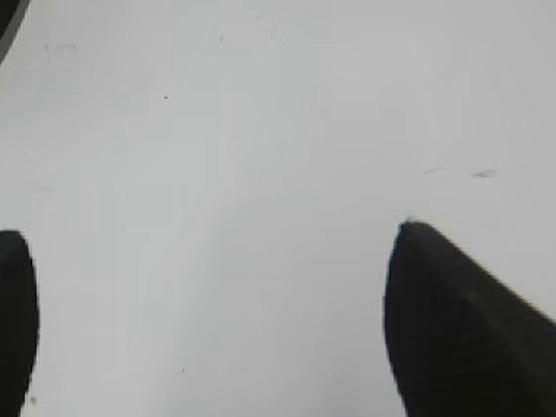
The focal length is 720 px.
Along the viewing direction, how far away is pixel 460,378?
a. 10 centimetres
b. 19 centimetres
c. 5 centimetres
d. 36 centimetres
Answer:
a. 10 centimetres
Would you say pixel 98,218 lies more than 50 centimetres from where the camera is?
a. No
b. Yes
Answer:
a. No
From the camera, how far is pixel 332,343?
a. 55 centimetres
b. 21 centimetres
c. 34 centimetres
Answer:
c. 34 centimetres
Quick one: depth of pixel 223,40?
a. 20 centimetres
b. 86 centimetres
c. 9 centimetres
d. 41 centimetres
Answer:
d. 41 centimetres
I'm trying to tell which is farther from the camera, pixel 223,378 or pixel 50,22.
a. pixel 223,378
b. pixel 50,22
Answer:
b. pixel 50,22
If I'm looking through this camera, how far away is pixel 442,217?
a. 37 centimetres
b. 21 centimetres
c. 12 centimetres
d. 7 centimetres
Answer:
a. 37 centimetres
